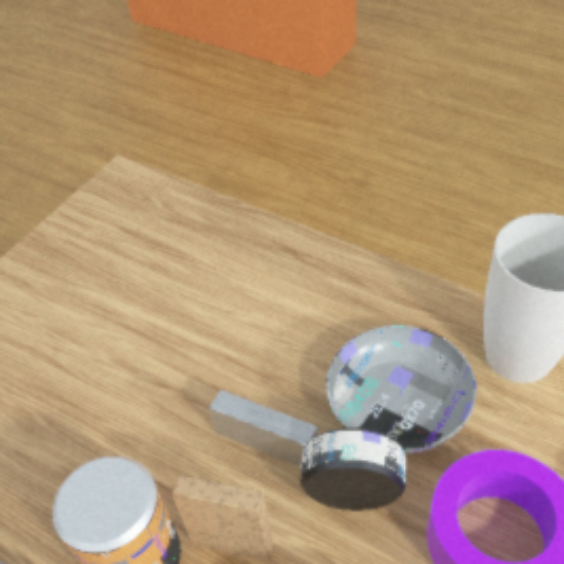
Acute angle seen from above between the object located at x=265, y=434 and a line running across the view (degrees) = 26
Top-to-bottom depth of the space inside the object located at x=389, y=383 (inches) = 1
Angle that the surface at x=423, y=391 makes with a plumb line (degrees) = 90
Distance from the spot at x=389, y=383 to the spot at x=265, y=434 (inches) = 5
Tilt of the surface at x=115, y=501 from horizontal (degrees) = 0
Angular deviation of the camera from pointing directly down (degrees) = 42
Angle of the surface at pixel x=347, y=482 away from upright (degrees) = 0
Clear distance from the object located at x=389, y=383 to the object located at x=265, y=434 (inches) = 1
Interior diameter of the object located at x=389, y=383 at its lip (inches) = 5
